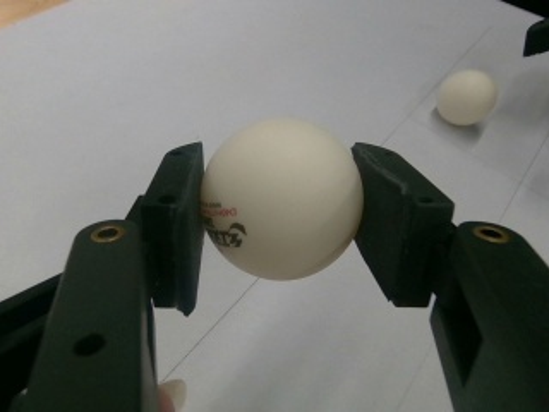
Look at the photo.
the ball at (280, 210) distance to camera: 10cm.
depth excess of the surface at (247, 30) over the surface at (47, 83): 7cm.
the surface at (273, 47) behind the surface at (349, 289) (depth): 12cm.
estimated 3D distance, the ball at (280, 210) to the surface at (407, 210): 3cm.
camera-nearest of the surface at (124, 21) and the surface at (407, 210): The surface at (407, 210).
the surface at (404, 272) depth estimate: 9cm.
